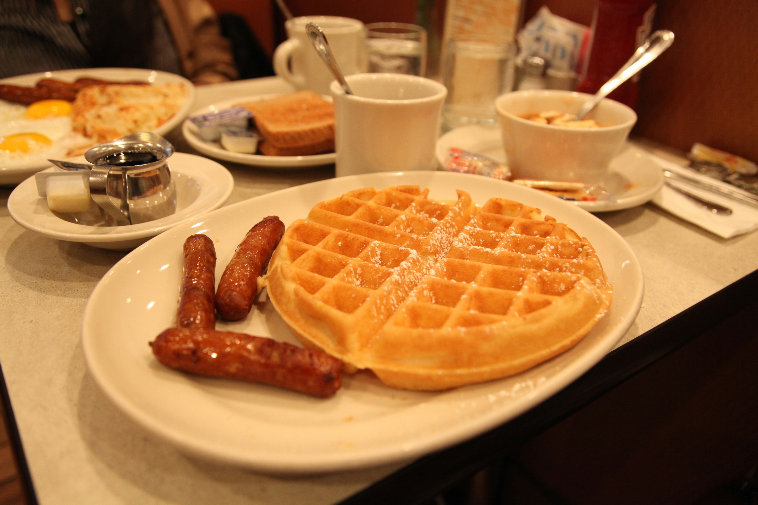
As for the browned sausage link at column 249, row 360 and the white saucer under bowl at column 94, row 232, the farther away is the white saucer under bowl.
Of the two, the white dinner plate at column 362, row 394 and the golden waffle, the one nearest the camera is the white dinner plate.
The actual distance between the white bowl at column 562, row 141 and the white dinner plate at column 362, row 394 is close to 29.4 cm.
